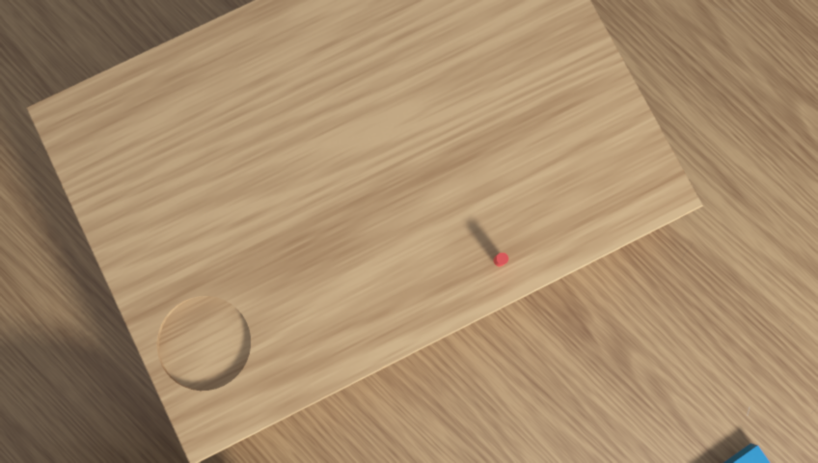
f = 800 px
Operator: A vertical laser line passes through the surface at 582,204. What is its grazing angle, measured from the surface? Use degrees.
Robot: 90
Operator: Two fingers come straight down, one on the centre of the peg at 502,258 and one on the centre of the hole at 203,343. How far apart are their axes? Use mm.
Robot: 117
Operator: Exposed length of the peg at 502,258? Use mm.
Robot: 10
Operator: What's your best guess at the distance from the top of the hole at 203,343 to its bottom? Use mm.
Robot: 3
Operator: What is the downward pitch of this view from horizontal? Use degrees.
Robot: 83
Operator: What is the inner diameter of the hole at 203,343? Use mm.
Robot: 36
